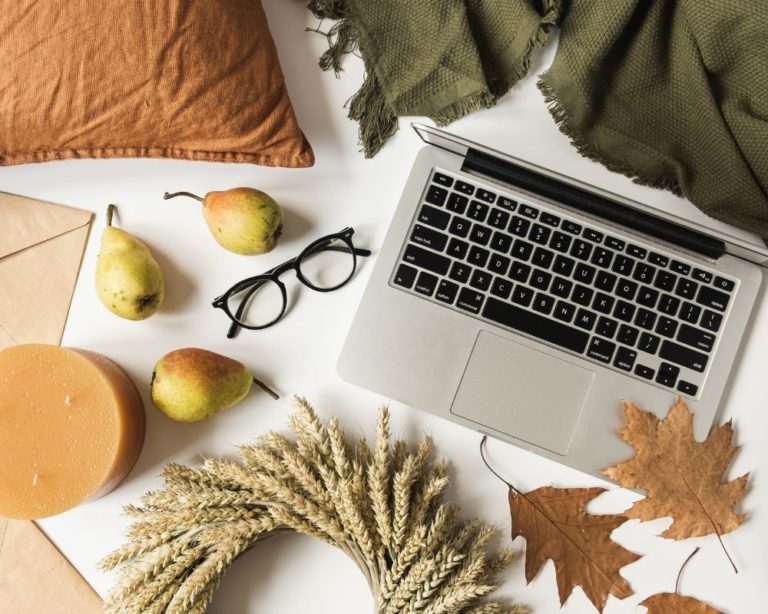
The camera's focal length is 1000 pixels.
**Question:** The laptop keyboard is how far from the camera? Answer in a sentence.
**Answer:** The camera is 844 millimeters from the laptop keyboard.

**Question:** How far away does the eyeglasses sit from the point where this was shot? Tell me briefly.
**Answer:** Somewhere near 863 millimeters.

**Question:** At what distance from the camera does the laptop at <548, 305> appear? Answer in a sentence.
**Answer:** The camera is 844 millimeters from the laptop at <548, 305>.

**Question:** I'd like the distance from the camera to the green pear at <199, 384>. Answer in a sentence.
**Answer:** The camera is 814 millimeters from the green pear at <199, 384>.

